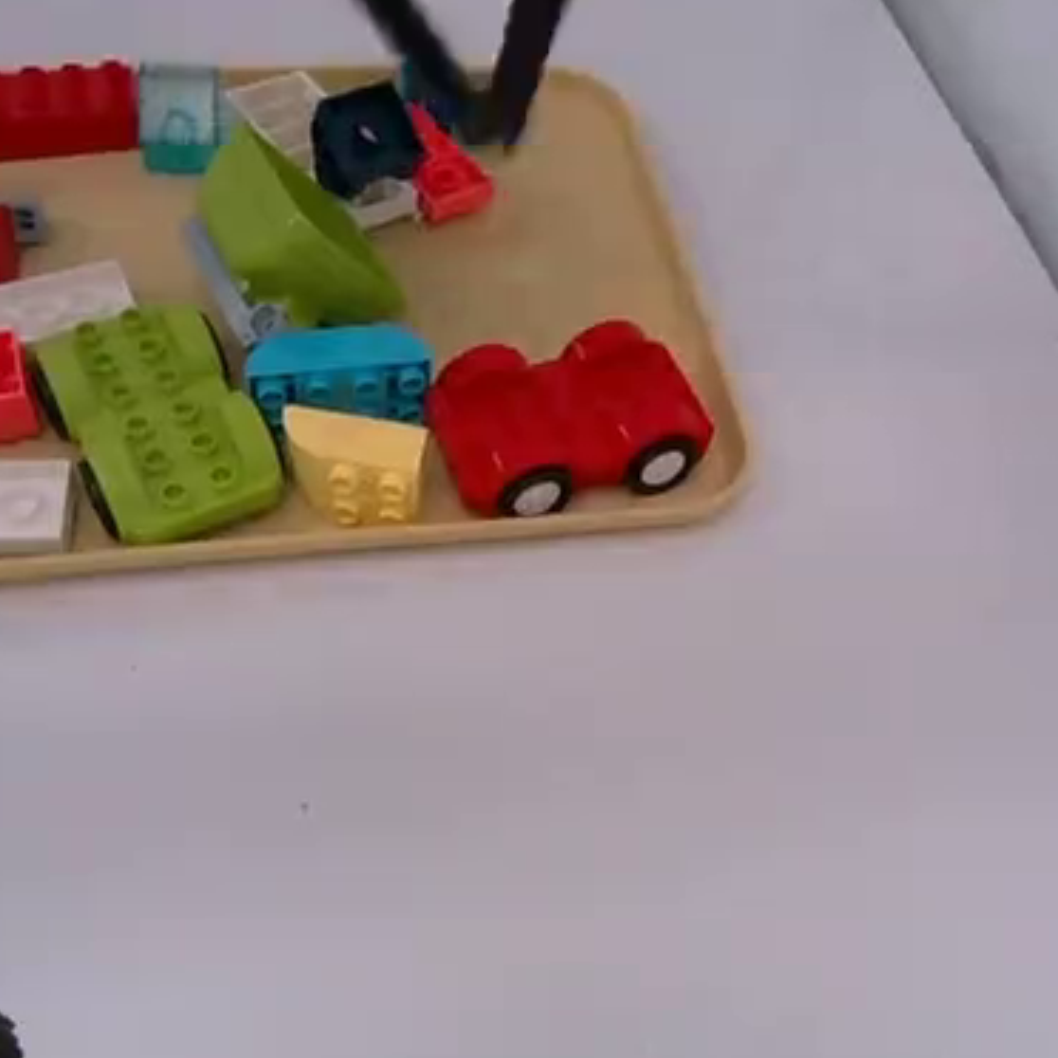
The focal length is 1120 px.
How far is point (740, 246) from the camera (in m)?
0.489
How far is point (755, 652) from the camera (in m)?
0.377
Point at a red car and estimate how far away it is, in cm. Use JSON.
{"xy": [595, 416], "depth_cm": 38.6}
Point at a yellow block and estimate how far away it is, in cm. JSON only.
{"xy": [356, 462], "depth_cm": 35.8}
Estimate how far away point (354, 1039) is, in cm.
29.8
